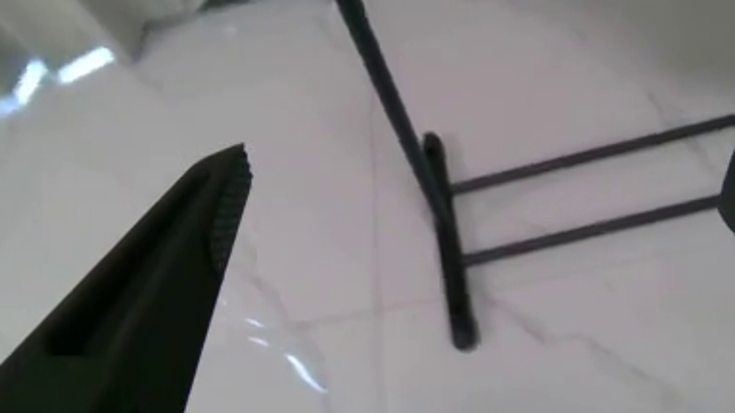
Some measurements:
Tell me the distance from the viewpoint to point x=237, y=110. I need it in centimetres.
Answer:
138.4 cm or so.
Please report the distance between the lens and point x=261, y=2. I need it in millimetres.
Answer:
I'd estimate 1573 mm.
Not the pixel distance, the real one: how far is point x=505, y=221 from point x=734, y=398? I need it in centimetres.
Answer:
Straight line: 41.8 cm.
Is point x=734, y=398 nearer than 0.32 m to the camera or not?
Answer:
No.
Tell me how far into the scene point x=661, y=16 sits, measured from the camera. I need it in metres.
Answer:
Maybe 1.166 m.
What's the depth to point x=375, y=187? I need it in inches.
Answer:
Point x=375, y=187 sits about 45.2 in away.
